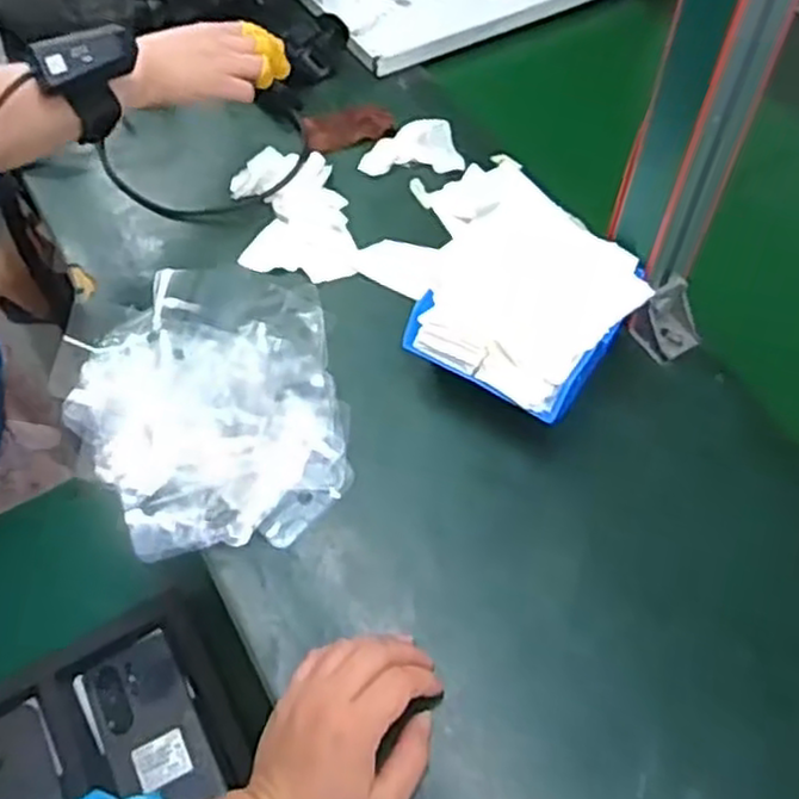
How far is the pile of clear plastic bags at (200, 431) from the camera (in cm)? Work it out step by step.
Opposite edges: (62, 414), (348, 414)
Real size ~ 19.9 cm
Apparent size = 348 - 62 = 286 px
Focal length ~ 830 px
Distance = focal length * real size / apparent size = 830 * 19.9 / 286 = 57.8 cm
